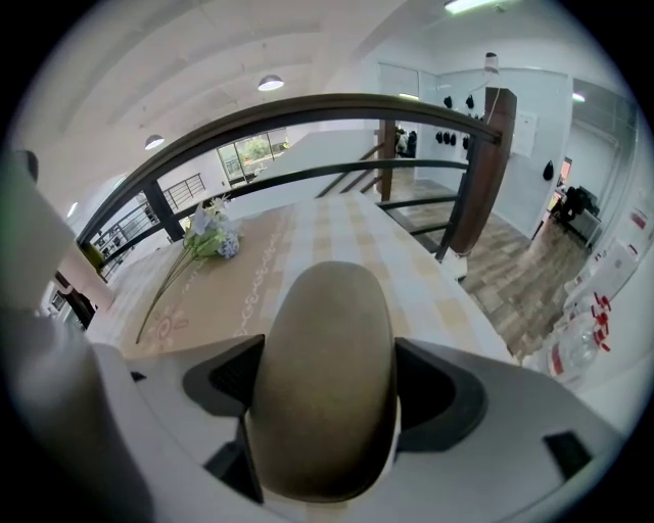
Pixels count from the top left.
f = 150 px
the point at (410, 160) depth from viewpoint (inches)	19.7
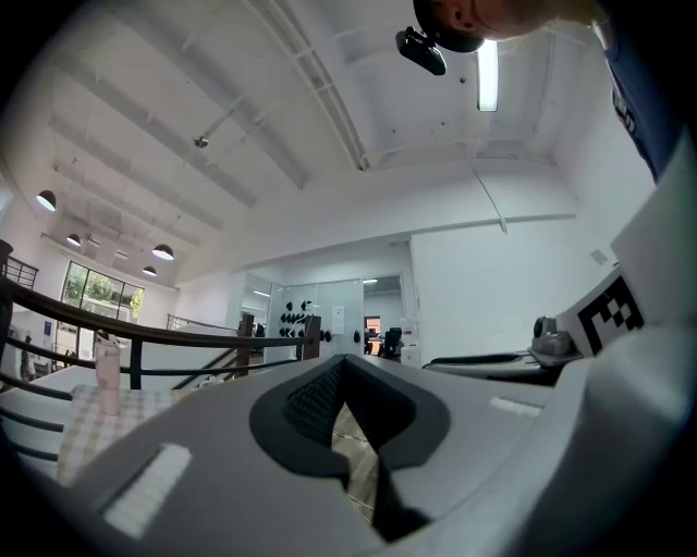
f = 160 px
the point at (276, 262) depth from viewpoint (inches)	106.6
